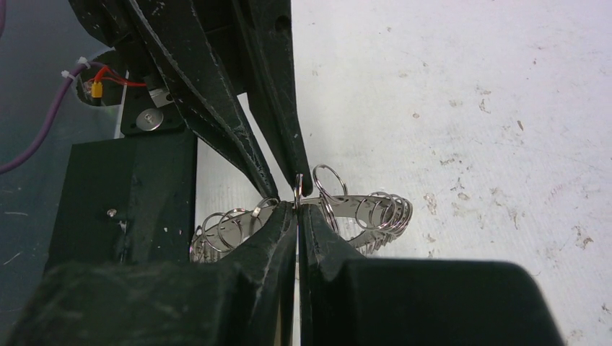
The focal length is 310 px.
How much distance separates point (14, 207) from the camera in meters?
0.312

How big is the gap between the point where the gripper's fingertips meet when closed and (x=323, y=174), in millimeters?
169

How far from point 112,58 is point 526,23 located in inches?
20.77

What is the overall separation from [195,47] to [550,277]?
1.058 ft

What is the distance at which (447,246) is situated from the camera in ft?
0.916

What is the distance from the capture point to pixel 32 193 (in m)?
0.318

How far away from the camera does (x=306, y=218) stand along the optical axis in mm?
124

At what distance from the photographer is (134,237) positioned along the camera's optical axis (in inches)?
11.56

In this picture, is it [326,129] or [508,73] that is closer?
[326,129]

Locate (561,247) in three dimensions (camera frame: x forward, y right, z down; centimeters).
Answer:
(27.5, 22.9, 6.7)

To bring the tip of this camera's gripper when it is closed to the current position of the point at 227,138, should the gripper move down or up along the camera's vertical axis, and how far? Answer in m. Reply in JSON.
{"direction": "up", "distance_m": 0.036}

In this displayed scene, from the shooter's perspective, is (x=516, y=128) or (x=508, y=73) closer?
(x=516, y=128)

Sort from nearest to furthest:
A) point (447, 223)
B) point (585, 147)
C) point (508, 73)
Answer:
point (447, 223), point (585, 147), point (508, 73)

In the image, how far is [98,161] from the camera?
1.084 ft

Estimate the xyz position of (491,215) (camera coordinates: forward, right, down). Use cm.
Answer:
(29.0, 17.5, 4.1)

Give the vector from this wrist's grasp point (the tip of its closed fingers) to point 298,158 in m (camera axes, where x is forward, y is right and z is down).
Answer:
(0.002, 0.000, -0.025)

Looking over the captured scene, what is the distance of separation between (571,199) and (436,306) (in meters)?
0.357

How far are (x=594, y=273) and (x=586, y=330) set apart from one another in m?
0.049

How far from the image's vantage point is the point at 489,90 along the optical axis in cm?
35.4

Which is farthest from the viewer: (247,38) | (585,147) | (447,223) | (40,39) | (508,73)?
(40,39)

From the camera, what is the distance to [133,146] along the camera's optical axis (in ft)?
1.104

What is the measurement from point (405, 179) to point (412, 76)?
0.135 metres

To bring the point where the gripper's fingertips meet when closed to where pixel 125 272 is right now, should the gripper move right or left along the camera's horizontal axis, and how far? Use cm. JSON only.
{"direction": "left", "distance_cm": 1.6}

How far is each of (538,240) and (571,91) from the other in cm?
19.0

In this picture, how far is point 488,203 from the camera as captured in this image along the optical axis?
0.295 m

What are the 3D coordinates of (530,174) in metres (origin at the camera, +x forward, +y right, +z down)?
(0.307, 0.224, 0.002)

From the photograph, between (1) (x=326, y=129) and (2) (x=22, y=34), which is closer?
(1) (x=326, y=129)
